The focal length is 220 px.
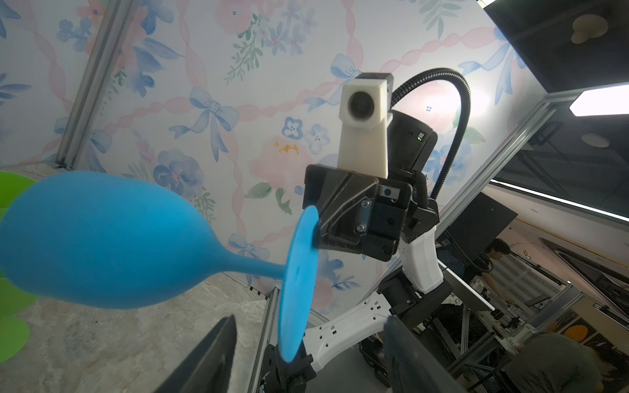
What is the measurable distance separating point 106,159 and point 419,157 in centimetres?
85.1

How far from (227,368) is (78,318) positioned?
50.3 cm

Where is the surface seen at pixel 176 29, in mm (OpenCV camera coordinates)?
(-346, -418, 571)

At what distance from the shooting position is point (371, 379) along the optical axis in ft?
2.364

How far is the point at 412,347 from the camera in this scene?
7.3 cm

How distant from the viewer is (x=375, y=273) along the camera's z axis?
762 millimetres

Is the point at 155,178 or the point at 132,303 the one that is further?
the point at 155,178

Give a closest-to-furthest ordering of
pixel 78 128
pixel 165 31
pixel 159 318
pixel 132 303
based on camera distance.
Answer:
pixel 132 303 → pixel 159 318 → pixel 165 31 → pixel 78 128

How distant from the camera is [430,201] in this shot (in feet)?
1.028

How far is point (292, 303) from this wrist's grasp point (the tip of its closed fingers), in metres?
0.015

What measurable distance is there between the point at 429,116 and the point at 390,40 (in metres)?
0.214

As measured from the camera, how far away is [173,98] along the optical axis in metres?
0.617

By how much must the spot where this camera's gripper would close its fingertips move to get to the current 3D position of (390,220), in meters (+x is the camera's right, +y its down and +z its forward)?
(0.078, -0.034, 0.114)

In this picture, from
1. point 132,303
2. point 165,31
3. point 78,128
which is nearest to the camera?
point 132,303

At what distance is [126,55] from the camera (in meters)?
0.589

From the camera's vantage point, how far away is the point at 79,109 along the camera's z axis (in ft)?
1.963

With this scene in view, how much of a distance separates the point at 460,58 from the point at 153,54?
805mm

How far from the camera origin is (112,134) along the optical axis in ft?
2.118

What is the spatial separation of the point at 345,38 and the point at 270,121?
0.909 ft

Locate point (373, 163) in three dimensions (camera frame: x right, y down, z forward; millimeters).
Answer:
(58, -33, 201)

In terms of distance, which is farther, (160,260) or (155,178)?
(155,178)

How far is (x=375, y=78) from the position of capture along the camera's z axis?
0.586 feet

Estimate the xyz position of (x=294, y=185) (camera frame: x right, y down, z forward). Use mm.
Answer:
(-45, -48, 673)

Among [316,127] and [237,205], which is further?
[237,205]

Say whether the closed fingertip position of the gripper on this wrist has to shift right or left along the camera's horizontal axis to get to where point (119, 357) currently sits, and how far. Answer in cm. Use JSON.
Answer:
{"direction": "left", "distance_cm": 33.1}

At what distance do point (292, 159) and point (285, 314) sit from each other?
57.7 centimetres

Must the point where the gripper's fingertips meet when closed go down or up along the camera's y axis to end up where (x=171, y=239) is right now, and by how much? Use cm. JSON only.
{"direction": "up", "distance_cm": 3.2}
